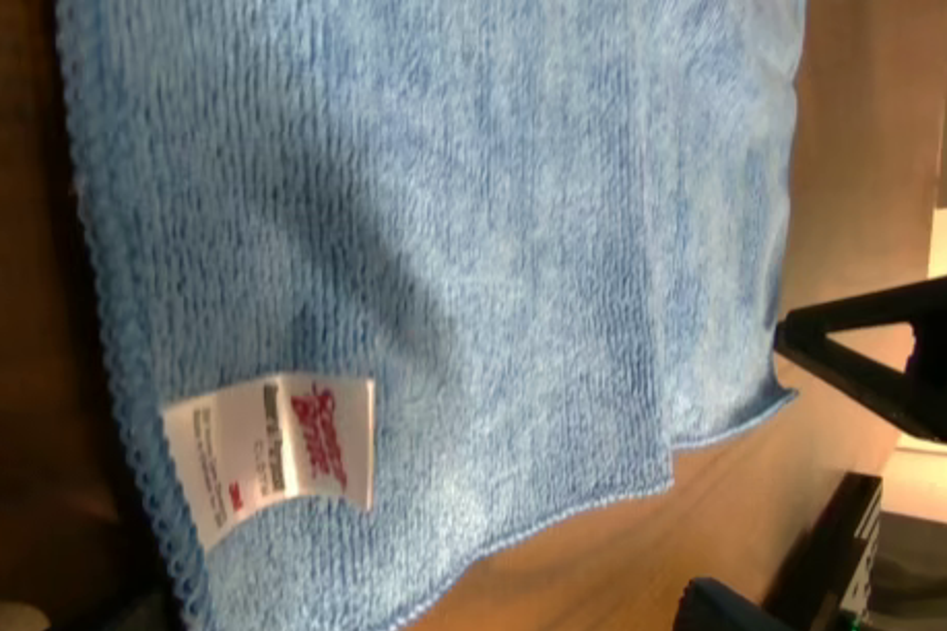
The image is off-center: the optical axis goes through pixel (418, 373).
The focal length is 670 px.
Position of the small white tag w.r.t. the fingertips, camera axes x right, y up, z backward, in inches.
(-0.9, 0.9, -0.3)
